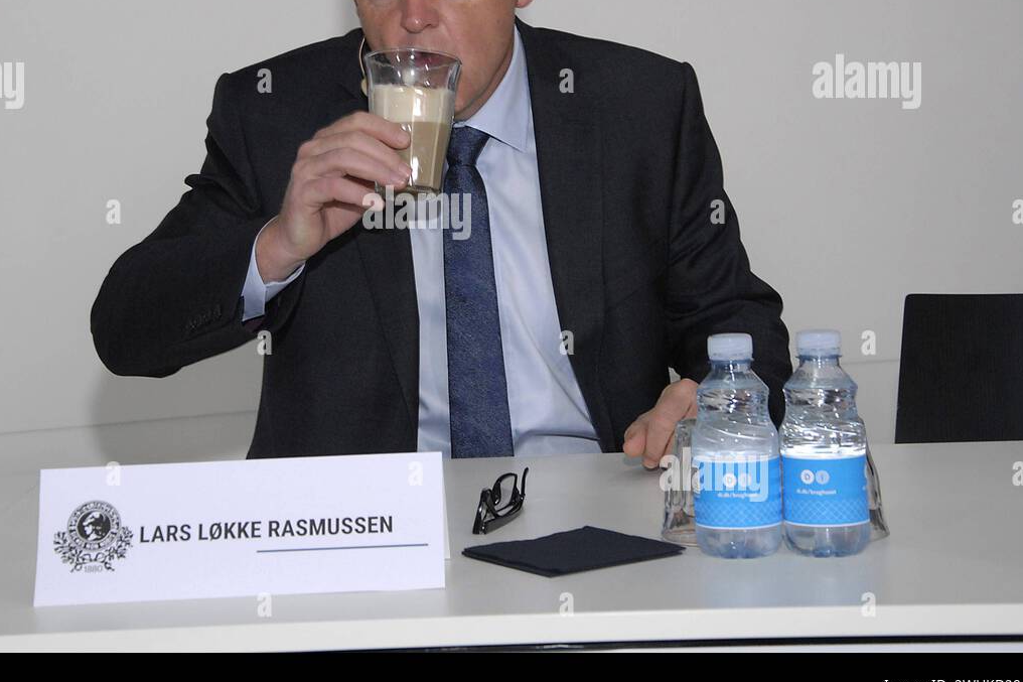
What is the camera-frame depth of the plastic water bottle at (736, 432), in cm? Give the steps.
Edge pixels: (730, 333), (739, 558)
Physical span across the view: about 22.5 cm
Apparent span = sqrt((739 - 730)^2 + (558 - 333)^2) = 225 px
Focal length: about 1280 px
Distance = focal length * physical span / apparent span = 1280 * 22.5 / 225 = 128.0 cm
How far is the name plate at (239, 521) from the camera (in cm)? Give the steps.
Edge pixels: (36, 540), (444, 519)
Physical span across the view: about 39.2 cm
Apparent span = sqrt((444 - 36)^2 + (540 - 519)^2) = 409 px
Distance = focal length * physical span / apparent span = 1280 * 39.2 / 409 = 122.7 cm
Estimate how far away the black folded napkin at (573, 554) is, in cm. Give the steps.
Edge pixels: (463, 554), (684, 548)
Physical span across the view: about 22.8 cm
Apparent span = sqrt((684 - 463)^2 + (554 - 548)^2) = 221 px
Distance = focal length * physical span / apparent span = 1280 * 22.8 / 221 = 132.1 cm
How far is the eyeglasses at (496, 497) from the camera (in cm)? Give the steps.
Edge pixels: (528, 468), (473, 533)
Physical span across the view: about 9.9 cm
Apparent span = sqrt((528 - 473)^2 + (533 - 468)^2) = 85 px
Distance = focal length * physical span / apparent span = 1280 * 9.9 / 85 = 149.1 cm
